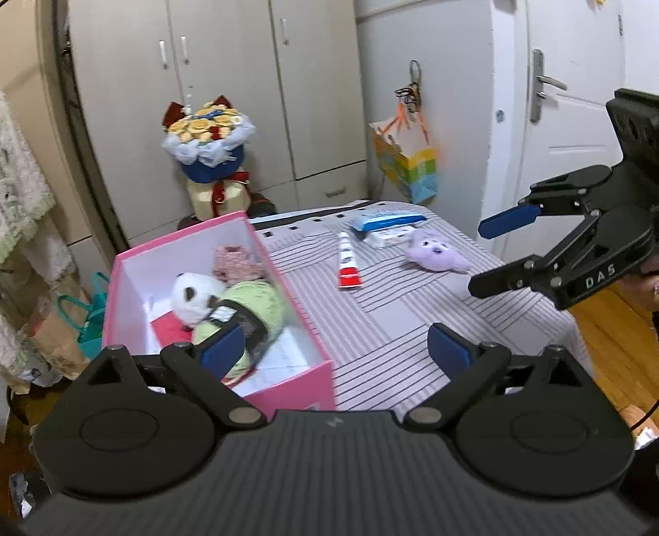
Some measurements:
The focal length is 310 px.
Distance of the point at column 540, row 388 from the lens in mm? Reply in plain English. Estimated at 62 millimeters.
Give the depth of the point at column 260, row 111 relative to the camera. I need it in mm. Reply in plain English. Somewhere near 1009 millimeters.
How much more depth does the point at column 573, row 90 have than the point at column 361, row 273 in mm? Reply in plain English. Depth difference is 205 millimeters.
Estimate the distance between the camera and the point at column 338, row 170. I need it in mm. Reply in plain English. Close to 1302 millimeters.
